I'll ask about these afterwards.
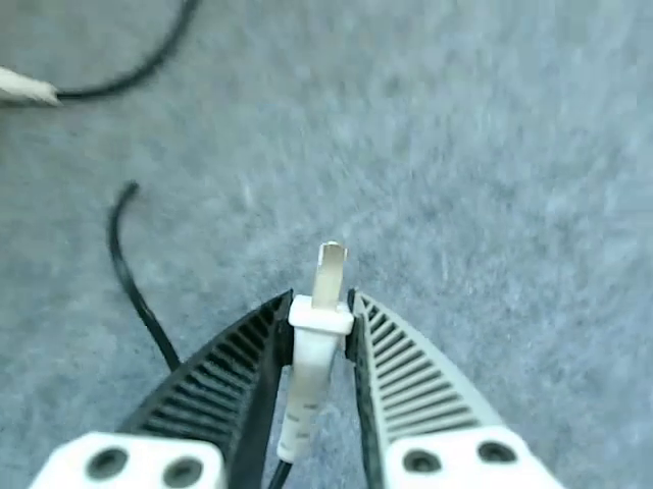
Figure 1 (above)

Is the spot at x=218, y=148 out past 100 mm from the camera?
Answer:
Yes
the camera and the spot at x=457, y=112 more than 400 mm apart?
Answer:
No
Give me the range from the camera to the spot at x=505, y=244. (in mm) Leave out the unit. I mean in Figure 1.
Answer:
192
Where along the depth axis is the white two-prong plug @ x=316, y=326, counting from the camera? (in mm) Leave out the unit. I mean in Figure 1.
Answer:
112
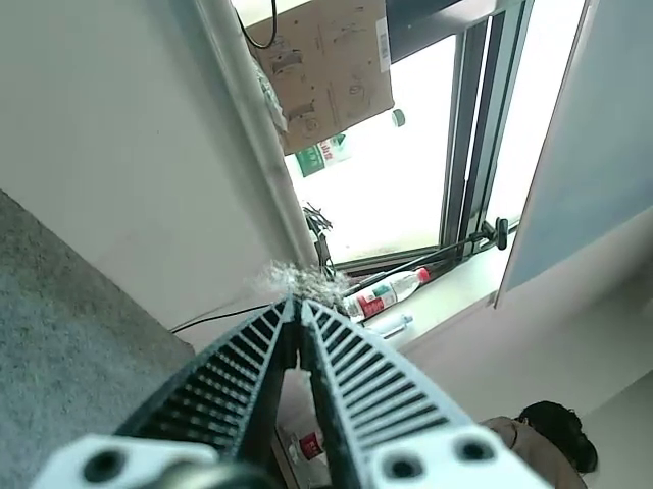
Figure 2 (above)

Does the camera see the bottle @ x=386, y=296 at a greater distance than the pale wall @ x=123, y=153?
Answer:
Yes
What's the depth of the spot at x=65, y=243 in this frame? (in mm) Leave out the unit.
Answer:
520
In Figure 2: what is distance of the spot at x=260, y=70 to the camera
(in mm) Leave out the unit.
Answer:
430
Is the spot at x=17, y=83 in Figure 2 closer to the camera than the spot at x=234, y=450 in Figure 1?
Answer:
No
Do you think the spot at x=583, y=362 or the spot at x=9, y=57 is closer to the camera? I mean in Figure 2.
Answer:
spot at x=9, y=57
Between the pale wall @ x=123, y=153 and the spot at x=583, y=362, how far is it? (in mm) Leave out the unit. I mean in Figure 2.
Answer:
2077
